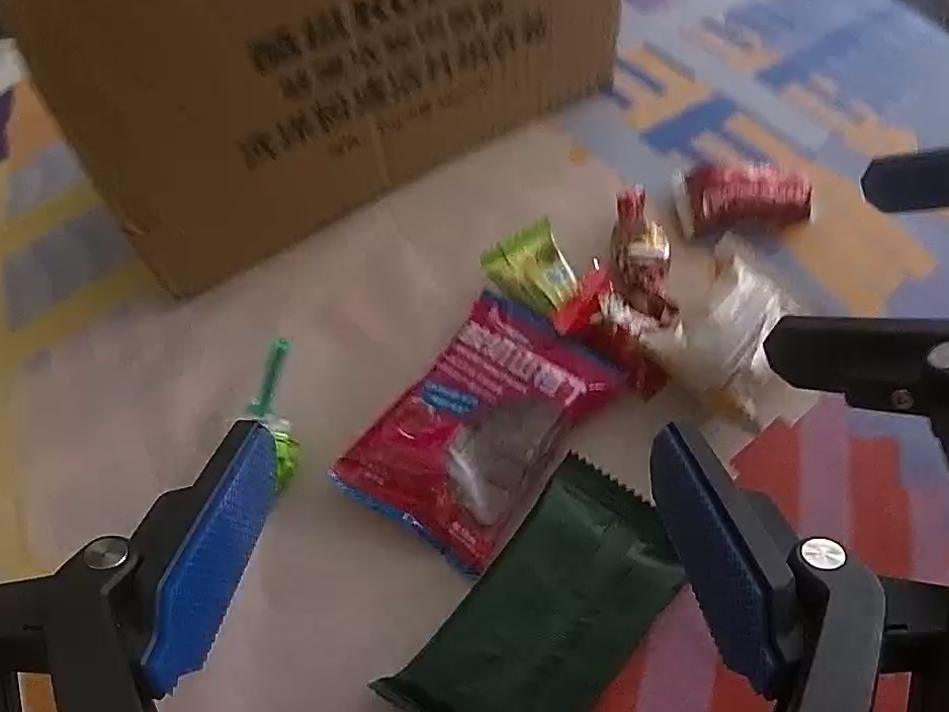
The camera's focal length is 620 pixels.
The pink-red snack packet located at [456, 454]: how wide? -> 4.6 cm
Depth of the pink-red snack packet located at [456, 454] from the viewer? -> 16.9 cm
